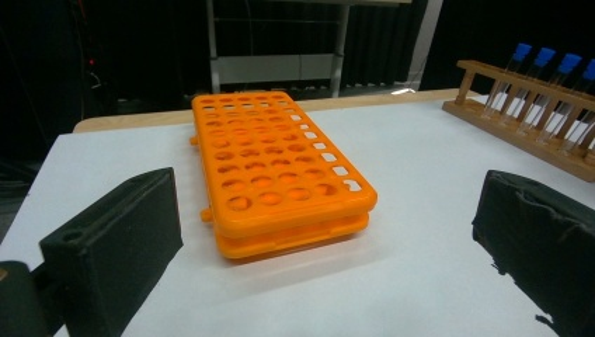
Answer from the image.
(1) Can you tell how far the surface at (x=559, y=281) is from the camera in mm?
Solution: 65 mm
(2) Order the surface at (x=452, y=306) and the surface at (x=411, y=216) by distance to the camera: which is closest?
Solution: the surface at (x=452, y=306)
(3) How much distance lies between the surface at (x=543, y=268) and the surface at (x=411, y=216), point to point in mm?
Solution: 232 mm
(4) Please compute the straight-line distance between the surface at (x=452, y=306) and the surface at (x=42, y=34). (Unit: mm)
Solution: 1430 mm
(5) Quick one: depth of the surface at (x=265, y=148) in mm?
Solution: 288 mm
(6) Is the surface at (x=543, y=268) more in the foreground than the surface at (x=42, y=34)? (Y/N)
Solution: Y
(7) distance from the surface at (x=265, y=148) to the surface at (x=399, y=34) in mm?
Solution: 2591 mm
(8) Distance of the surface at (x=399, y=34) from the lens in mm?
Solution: 2479 mm
